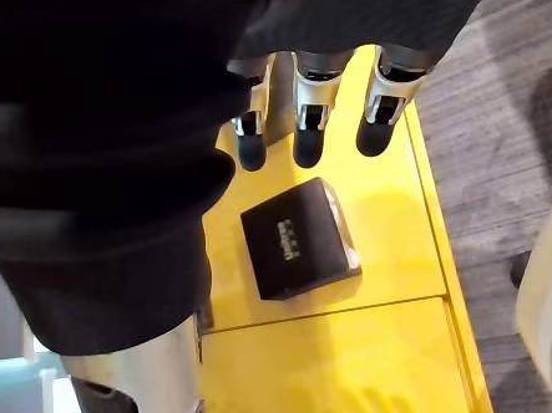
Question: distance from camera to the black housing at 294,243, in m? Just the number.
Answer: 0.414

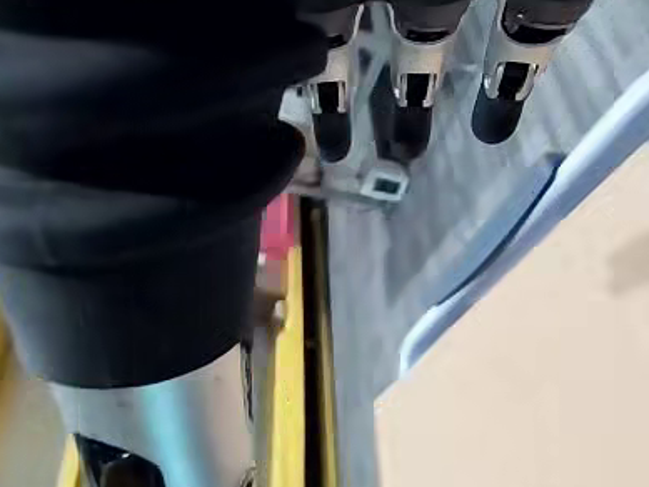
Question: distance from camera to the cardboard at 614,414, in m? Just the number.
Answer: 0.198

